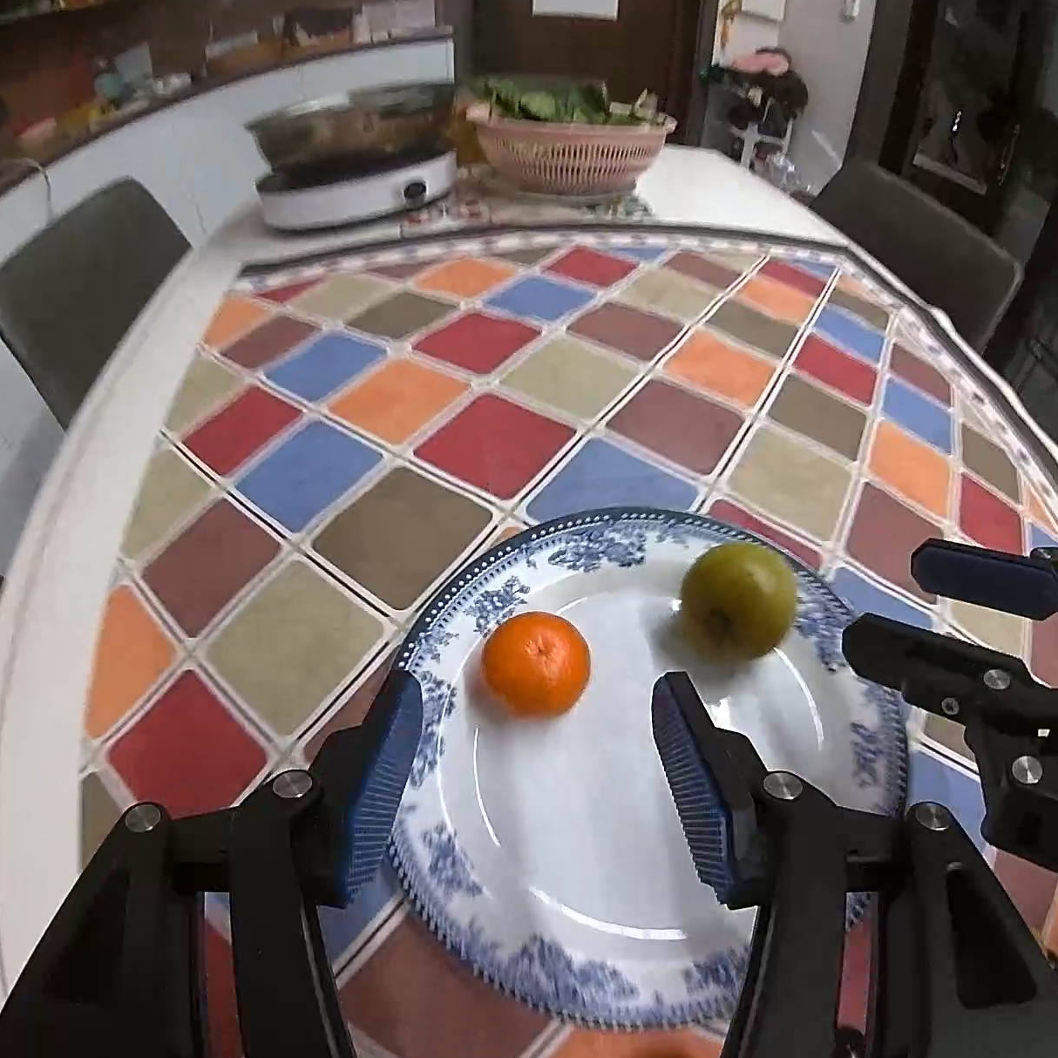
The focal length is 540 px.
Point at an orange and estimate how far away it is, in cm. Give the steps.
Position in the image: (537, 676)
Endpoints: (496, 705), (575, 626)
Span in the image = √((575 - 496)² + (705 - 626)²) = 112 px
Real span ≈ 4.0 cm
Depth = focal length × real span / span in the image = 540 × 4.0 / 112 = 19.3 cm
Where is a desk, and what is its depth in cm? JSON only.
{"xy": [727, 193], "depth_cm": 61.9}
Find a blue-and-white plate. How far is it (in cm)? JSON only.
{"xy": [876, 756], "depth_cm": 18.0}
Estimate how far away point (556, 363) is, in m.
0.337
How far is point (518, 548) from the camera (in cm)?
23.5
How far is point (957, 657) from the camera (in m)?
0.096
